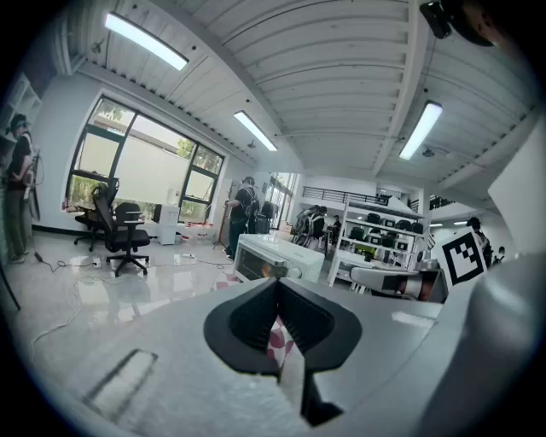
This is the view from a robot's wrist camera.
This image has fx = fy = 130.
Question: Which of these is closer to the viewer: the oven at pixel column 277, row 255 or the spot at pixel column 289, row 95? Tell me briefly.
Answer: The oven at pixel column 277, row 255 is nearer.

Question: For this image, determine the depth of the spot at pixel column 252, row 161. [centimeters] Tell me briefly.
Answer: I'd estimate 415 centimetres.

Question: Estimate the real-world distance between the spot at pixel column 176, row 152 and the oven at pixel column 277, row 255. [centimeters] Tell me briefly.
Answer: About 339 centimetres.

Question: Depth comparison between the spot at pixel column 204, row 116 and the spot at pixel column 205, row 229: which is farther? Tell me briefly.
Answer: The more distant is the spot at pixel column 205, row 229.

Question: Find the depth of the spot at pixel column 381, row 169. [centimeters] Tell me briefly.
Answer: 258 centimetres, roughly.

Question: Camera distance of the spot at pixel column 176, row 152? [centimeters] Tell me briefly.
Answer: 240 centimetres or so.

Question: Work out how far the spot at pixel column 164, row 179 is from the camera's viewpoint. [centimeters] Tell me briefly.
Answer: The camera is 232 centimetres from the spot at pixel column 164, row 179.

